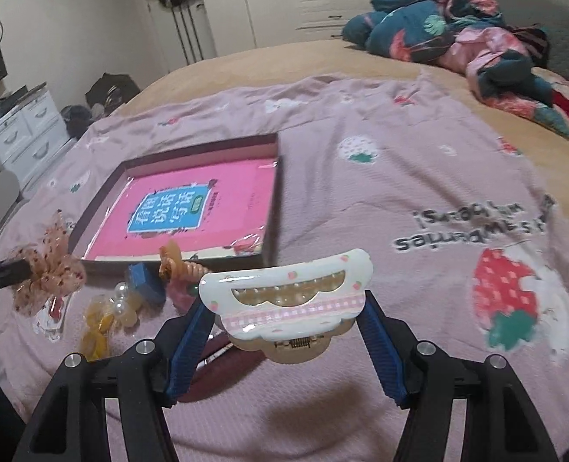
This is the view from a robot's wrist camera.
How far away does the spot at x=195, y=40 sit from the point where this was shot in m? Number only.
2.451
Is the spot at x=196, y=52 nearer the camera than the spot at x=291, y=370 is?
No
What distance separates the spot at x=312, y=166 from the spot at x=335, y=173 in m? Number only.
0.036
